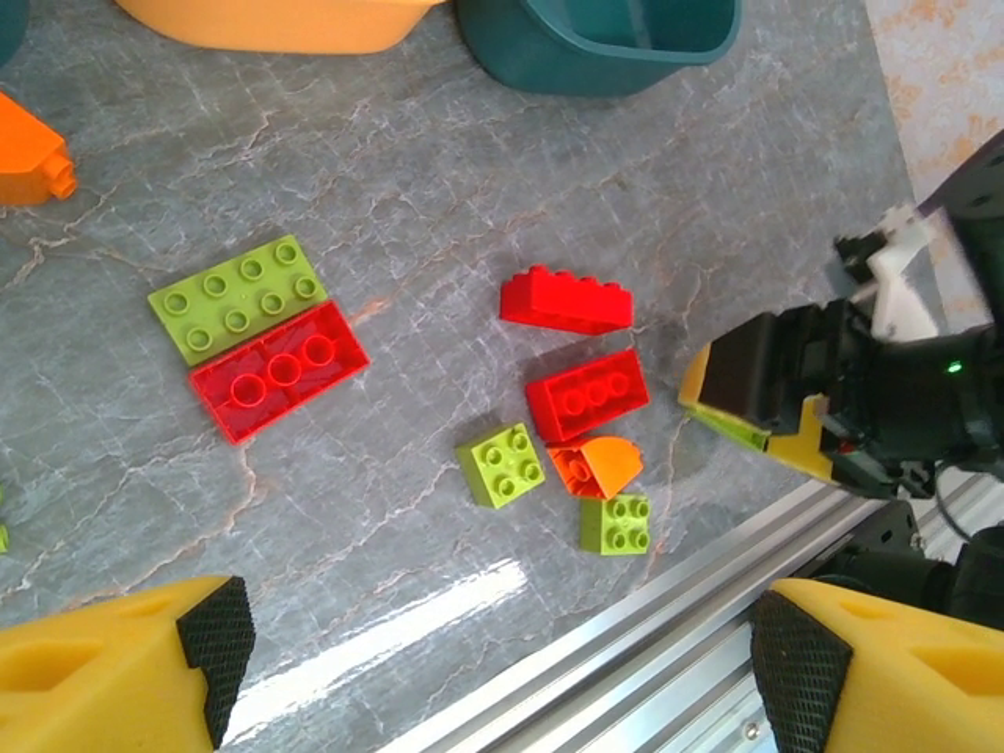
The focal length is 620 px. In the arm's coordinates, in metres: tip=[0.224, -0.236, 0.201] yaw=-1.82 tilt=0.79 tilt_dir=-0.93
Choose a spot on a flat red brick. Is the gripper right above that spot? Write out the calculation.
Flat red brick: at (281, 367)
Going straight down, the gripper lands at: (259, 516)
Error right in the image ~ 0.002 m
Error up in the image ~ 0.059 m
Image right, in the arm's axes = (cos(yaw), sin(yaw)) = (cos(-1.82), sin(-1.82)) = (-0.247, -0.969)
Image up, in the arm's axes = (-sin(yaw), cos(yaw)) = (0.969, -0.247)
Move = error right * image right + error up * image up = 0.002 * (-0.247, -0.969) + 0.059 * (0.969, -0.247) = (0.057, -0.017) m
Goal = tip + move = (0.224, -0.236) + (0.057, -0.017) = (0.281, -0.253) m
Distance to move = sqrt(0.057**2 + (-0.017)**2) = 0.059 m
Lined up (within 0.02 m)? 0.059 >= 0.02, so no
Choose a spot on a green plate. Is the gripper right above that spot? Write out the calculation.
Green plate: at (237, 298)
Going straight down, the gripper lands at: (259, 516)
Error right in the image ~ -0.014 m
Error up in the image ~ 0.088 m
Image right, in the arm's axes = (cos(yaw), sin(yaw)) = (cos(-1.82), sin(-1.82)) = (-0.247, -0.969)
Image up, in the arm's axes = (-sin(yaw), cos(yaw)) = (0.969, -0.247)
Move = error right * image right + error up * image up = -0.014 * (-0.247, -0.969) + 0.088 * (0.969, -0.247) = (0.089, -0.008) m
Goal = tip + move = (0.224, -0.236) + (0.089, -0.008) = (0.313, -0.244) m
Distance to move = sqrt(0.089**2 + (-0.008)**2) = 0.089 m
Lined up (within 0.02 m)? 0.089 >= 0.02, so no
